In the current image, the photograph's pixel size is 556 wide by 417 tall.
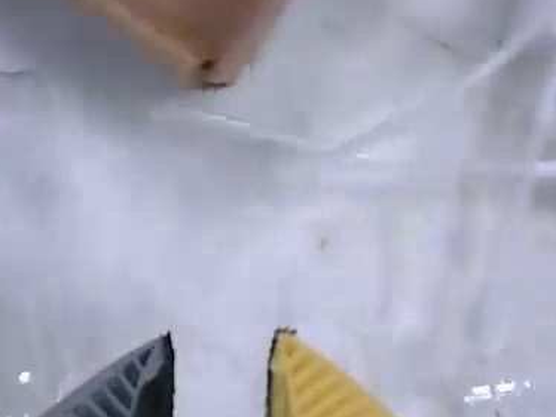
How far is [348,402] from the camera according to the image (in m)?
0.113

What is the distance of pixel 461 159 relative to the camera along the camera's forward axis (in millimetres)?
173

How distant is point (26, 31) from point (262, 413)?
0.396ft

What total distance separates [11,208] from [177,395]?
2.78 inches

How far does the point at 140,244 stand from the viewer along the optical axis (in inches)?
7.12

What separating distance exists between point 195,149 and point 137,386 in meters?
0.078

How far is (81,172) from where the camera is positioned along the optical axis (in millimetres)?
178

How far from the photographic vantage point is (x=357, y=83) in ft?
0.558

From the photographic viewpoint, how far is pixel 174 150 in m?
0.176

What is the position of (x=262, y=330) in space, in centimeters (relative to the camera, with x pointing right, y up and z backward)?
(-0.4, -3.4, -18.4)

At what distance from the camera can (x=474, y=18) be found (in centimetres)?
16.6

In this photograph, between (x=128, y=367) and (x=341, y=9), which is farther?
(x=341, y=9)

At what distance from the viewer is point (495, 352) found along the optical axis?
0.597 ft

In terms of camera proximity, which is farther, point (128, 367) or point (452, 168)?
point (452, 168)

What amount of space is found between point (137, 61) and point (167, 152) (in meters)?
0.024

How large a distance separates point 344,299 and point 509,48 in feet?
0.241

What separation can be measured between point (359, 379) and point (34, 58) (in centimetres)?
12.2

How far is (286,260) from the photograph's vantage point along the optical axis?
0.590 ft

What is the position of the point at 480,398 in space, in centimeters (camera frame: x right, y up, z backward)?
(5.5, -5.2, -18.4)

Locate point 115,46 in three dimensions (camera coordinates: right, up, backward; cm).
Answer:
(-4.1, 4.1, -17.1)
